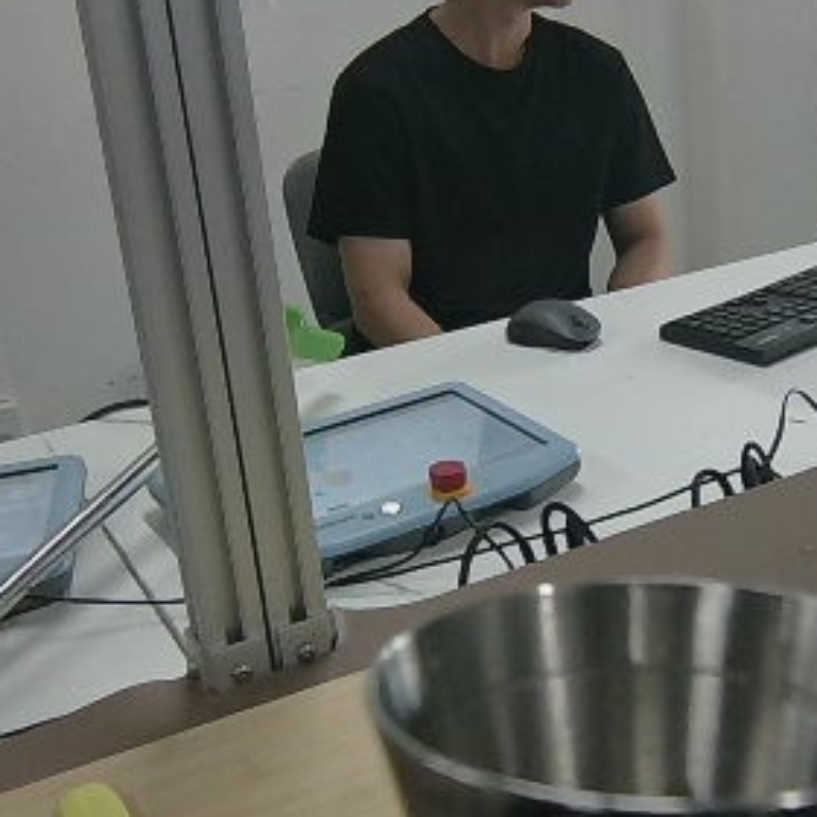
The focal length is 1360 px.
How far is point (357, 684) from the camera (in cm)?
62.2
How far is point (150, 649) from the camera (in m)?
0.903
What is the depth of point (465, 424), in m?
1.150
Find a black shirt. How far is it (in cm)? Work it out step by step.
Pixel: (471, 161)
Edge pixels: (351, 64), (593, 232)
Size in the image = √((593 - 351)² + (232 - 64)²) = 295 px
Real size ≈ 40.2 cm
Depth = focal length × real size / size in the image = 1360 × 40.2 / 295 = 185.3 cm
